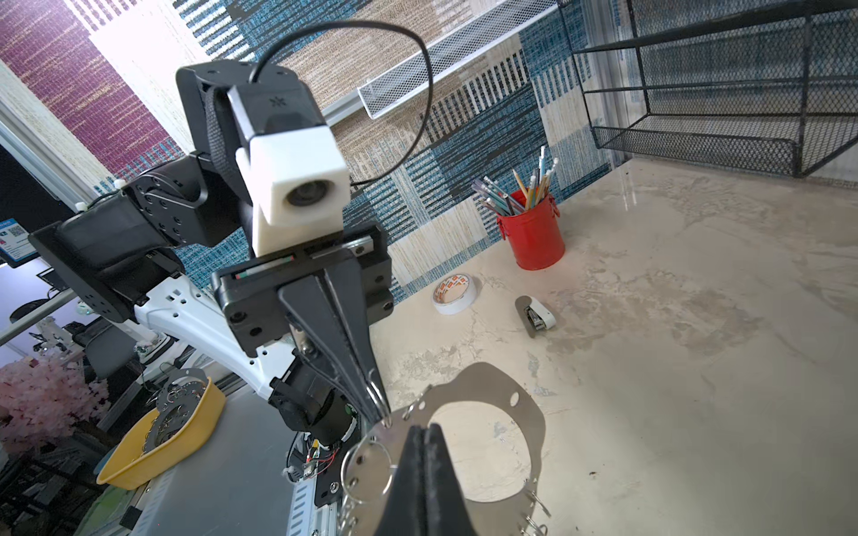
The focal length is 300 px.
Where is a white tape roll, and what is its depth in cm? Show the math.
Location: (454, 295)
Endpoints: (434, 305), (472, 284)
Apparent span = √((472 - 434)² + (305 - 284)²) = 43 px
Physical span ≈ 8.4 cm
Depth = focal length × physical span / apparent span = 300 × 8.4 / 43 = 58.6 cm
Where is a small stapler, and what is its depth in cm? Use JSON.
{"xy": [537, 319], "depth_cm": 44.8}
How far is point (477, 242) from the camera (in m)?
0.765
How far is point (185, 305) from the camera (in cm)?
37.9
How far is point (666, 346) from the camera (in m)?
0.350
